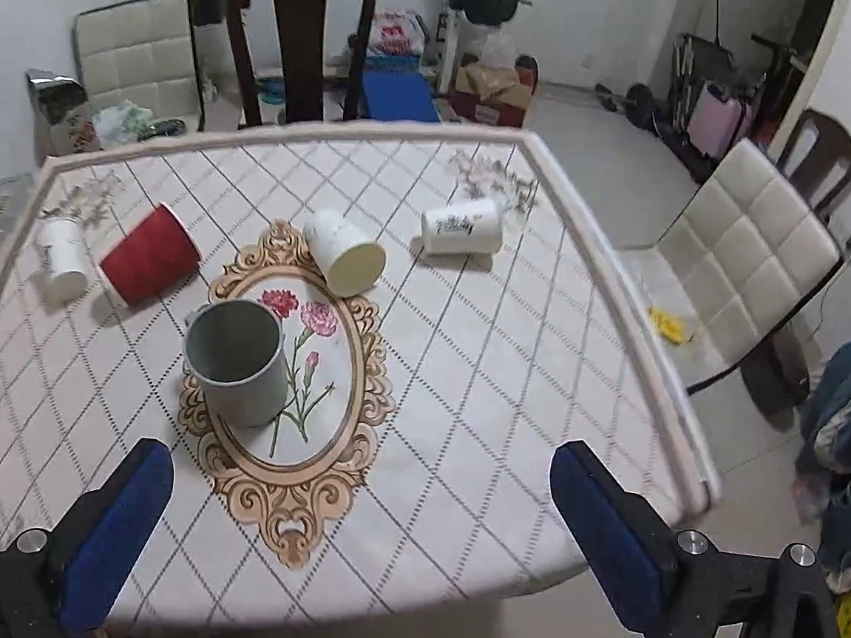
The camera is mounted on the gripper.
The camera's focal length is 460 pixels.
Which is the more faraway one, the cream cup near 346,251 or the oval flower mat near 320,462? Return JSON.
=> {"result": "cream cup"}
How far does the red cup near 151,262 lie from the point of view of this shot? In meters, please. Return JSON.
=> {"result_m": 0.465}
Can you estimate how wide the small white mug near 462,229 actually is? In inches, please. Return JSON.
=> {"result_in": 2.6}
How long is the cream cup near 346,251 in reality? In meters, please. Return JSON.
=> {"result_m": 0.104}
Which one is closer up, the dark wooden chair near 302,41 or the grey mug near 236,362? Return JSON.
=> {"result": "grey mug"}
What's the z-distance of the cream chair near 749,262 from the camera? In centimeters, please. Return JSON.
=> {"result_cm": 75.6}
